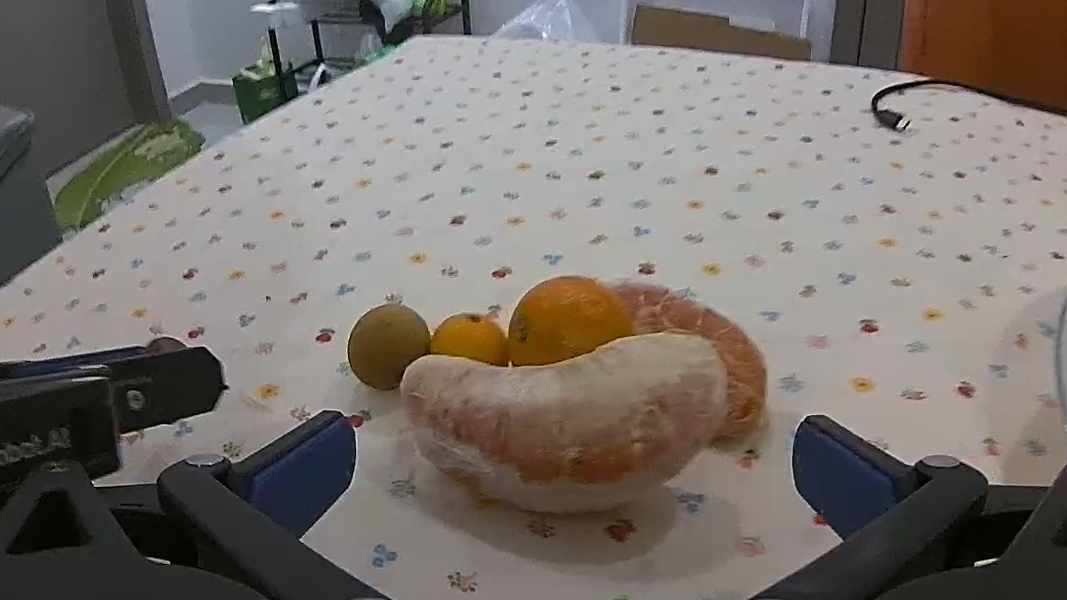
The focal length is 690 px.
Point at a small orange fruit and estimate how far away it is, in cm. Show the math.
Pixel: (562, 317)
Opposite edges: (508, 336), (619, 299)
Apparent span = √((619 - 508)² + (336 - 299)²) = 117 px
Physical span ≈ 3.4 cm
Distance from the camera = focal length × physical span / apparent span = 690 × 3.4 / 117 = 20.1 cm
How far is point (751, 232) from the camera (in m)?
0.293
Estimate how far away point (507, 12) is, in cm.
184.7
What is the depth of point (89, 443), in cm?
10.1
